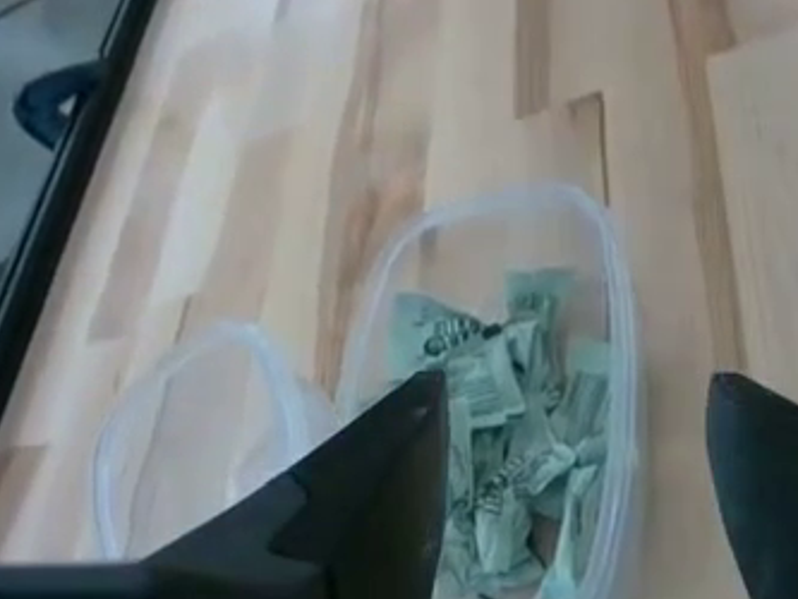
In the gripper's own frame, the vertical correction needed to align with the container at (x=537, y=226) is 3 cm down.
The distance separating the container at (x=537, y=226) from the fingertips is 21 cm.
